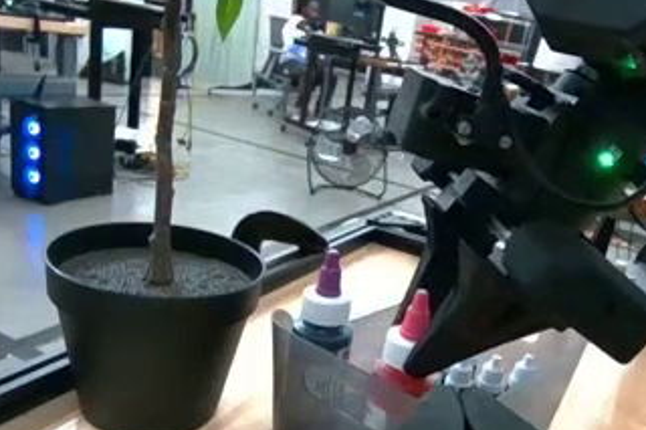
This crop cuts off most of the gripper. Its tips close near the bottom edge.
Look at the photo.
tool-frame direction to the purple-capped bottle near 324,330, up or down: down
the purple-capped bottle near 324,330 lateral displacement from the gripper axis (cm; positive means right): -5.7
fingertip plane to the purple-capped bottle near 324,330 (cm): 23.9
